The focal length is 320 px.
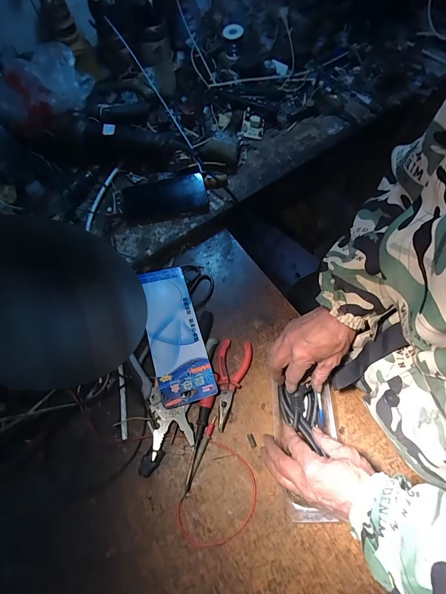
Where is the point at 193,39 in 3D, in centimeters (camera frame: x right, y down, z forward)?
(-7.5, -66.3, 84.0)

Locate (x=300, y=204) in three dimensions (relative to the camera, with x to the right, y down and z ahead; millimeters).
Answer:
(329, -386, 1333)

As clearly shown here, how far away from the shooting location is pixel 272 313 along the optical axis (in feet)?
1.909

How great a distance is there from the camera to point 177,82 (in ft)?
2.553

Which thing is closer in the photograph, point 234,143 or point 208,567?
point 208,567

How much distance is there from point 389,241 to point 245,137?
557 millimetres

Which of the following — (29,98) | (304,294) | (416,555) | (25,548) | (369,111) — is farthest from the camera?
(304,294)

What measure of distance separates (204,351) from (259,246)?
0.869m

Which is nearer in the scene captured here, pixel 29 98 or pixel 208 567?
pixel 208 567

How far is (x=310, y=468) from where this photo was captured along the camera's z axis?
14.34 inches

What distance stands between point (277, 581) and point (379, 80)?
1.003 m

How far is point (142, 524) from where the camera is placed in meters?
0.437

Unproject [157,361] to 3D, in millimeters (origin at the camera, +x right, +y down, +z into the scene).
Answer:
(-105, 105, 515)

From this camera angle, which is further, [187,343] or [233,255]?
[233,255]

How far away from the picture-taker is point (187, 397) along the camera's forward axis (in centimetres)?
49.2

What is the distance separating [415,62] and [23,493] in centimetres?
124.9

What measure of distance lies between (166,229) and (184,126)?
28.0 cm

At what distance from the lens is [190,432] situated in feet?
1.562

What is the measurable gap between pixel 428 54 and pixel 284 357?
3.125 feet

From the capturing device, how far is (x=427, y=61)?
0.833m

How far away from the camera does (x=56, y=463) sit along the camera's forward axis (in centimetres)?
47.6

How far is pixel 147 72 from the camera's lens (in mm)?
774

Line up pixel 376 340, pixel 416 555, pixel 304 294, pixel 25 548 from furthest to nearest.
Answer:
1. pixel 304 294
2. pixel 25 548
3. pixel 376 340
4. pixel 416 555
